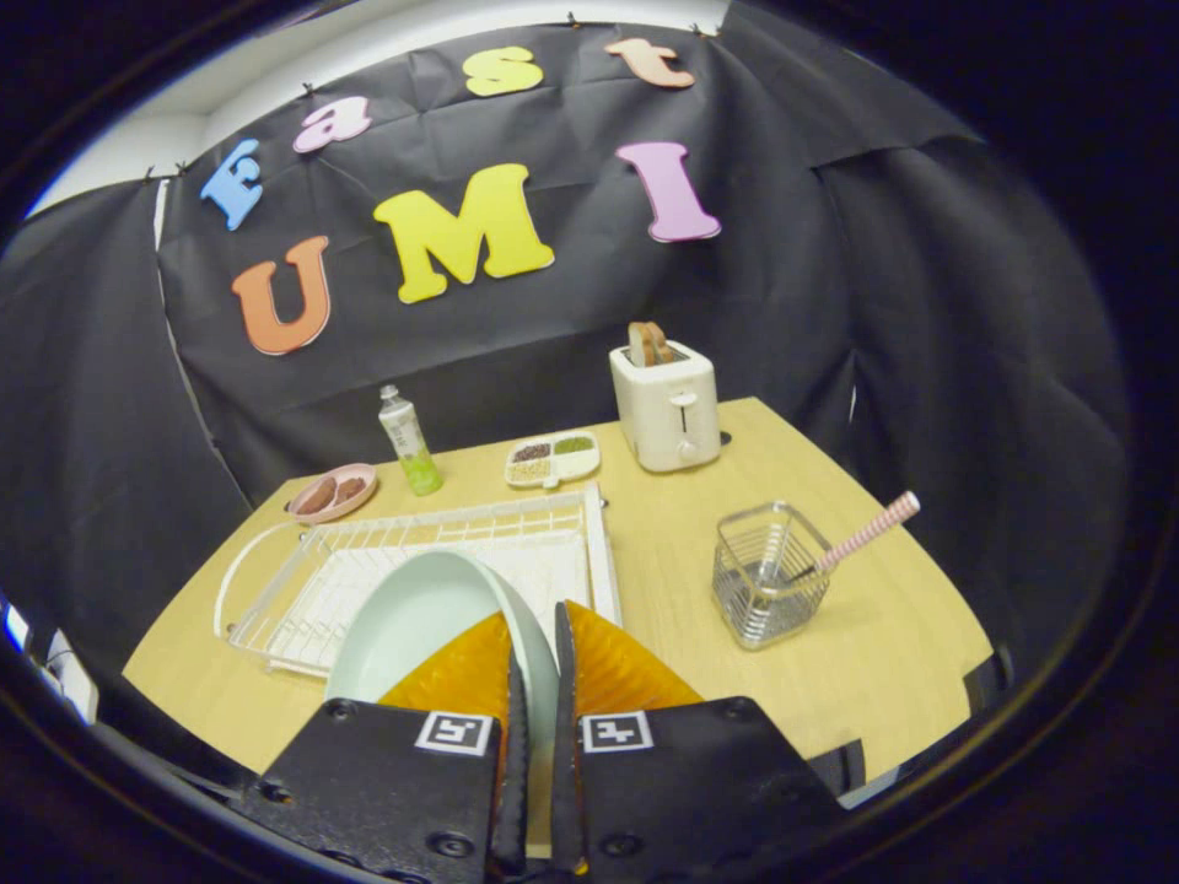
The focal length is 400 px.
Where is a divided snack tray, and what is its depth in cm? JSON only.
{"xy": [550, 459], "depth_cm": 69.5}
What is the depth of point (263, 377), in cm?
81.7
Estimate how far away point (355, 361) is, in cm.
81.7
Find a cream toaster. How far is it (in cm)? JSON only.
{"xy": [663, 404], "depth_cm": 52.2}
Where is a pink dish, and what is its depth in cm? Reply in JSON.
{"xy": [332, 492], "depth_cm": 74.0}
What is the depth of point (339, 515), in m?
0.649
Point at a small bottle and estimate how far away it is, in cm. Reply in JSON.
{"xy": [407, 440], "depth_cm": 63.7}
